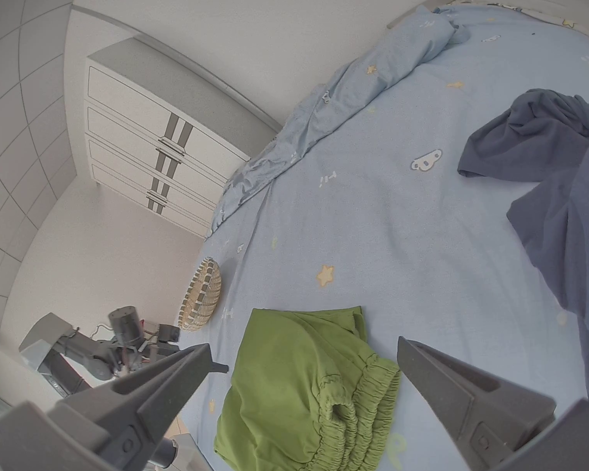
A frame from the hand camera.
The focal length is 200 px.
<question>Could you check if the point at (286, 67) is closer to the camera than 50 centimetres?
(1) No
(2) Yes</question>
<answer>(1)</answer>
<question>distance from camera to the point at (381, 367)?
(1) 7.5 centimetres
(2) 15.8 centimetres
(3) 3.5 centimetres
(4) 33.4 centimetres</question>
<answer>(2)</answer>
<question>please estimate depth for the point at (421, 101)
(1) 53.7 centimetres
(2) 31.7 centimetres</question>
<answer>(2)</answer>
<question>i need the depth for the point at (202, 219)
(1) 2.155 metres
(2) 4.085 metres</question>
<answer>(1)</answer>
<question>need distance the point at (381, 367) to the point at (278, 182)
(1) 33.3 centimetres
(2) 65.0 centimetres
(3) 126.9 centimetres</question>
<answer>(2)</answer>
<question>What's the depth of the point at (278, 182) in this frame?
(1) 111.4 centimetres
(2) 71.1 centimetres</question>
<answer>(2)</answer>
